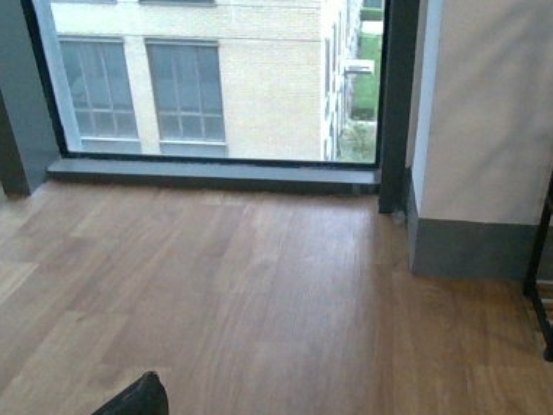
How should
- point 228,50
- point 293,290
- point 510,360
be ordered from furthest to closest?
point 228,50, point 293,290, point 510,360

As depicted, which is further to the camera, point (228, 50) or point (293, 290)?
point (228, 50)

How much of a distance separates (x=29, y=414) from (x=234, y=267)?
424 mm

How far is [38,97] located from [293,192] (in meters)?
0.648

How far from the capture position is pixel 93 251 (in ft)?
3.812

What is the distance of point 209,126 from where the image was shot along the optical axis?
60.96 inches

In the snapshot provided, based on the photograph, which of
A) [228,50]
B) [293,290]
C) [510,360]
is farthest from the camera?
[228,50]

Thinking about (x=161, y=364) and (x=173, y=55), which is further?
(x=173, y=55)

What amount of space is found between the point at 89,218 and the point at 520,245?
2.900 ft

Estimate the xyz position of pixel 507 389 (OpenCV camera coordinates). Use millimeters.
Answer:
(316, 248, 744)

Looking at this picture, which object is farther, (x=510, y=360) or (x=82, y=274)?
(x=82, y=274)

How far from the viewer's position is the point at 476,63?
85.2 centimetres

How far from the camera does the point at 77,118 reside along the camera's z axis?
1620mm

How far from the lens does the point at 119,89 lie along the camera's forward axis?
1560 mm

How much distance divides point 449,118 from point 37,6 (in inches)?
40.04

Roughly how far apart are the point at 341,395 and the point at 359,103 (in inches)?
33.01

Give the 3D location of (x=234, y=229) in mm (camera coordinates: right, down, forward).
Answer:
(-84, 48, 1208)

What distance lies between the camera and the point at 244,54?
144.9 cm

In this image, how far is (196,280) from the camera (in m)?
1.045

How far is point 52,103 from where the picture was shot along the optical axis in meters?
1.518

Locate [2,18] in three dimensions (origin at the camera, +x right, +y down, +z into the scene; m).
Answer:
(-0.584, -0.402, 1.369)

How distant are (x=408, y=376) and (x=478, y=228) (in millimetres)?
322

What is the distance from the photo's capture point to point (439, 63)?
86.6 centimetres
